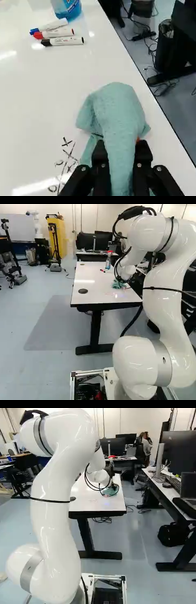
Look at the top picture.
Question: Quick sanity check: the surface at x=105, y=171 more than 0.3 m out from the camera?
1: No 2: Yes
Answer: 1

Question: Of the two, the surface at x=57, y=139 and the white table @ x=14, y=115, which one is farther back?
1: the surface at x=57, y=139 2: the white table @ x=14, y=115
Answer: 2

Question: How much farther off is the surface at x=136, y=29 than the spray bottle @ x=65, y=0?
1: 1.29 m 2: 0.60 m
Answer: 1

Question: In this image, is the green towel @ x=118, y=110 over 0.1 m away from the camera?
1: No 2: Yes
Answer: 2

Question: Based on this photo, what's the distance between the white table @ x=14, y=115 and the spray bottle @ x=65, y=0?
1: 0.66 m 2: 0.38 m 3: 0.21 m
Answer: 2

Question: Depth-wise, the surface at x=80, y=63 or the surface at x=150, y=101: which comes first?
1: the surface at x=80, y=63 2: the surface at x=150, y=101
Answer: 2

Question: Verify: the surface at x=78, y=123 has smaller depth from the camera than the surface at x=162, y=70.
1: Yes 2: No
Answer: 1

